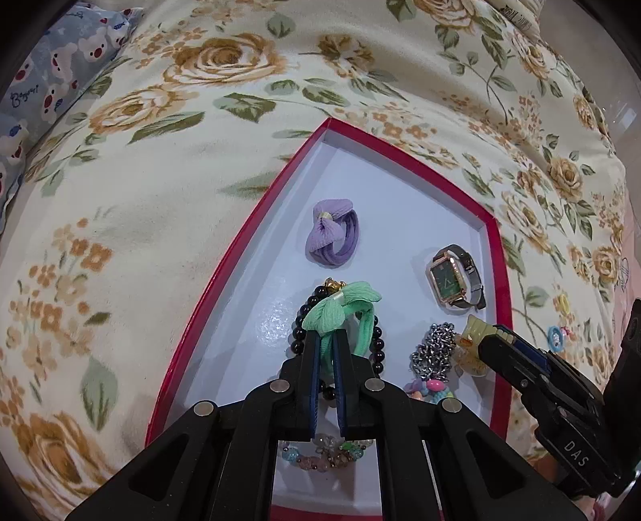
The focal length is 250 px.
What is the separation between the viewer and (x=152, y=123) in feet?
0.696

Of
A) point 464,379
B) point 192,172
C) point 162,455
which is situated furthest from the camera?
point 192,172

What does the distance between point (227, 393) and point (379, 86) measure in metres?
0.465

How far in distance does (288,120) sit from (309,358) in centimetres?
26.6

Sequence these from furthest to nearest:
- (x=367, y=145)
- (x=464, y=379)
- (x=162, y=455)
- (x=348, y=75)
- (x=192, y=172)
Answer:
(x=348, y=75) → (x=367, y=145) → (x=192, y=172) → (x=464, y=379) → (x=162, y=455)

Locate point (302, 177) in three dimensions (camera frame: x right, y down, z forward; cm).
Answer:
(-1.5, -6.9, 19.8)

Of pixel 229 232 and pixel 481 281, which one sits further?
pixel 481 281

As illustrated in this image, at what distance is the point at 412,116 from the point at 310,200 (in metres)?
0.284

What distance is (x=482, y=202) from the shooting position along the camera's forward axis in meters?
0.284

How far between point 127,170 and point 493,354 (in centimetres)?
33.3

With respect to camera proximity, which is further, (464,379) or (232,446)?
(464,379)

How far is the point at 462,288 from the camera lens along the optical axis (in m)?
0.164

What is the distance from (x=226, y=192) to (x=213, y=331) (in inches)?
4.51

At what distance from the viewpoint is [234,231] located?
16.9cm

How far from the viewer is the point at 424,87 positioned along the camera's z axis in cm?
35.4

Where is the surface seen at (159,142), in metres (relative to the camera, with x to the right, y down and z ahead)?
(-0.169, -0.127, 0.200)

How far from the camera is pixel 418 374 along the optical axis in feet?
0.470

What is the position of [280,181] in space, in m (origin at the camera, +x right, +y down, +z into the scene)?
(-0.026, -0.052, 0.156)

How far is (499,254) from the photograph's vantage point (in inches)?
8.21

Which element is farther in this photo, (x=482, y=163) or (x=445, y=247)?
(x=482, y=163)

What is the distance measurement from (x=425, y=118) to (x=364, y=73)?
130mm

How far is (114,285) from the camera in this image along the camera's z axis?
0.133 m

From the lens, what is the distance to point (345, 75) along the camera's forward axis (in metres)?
0.322
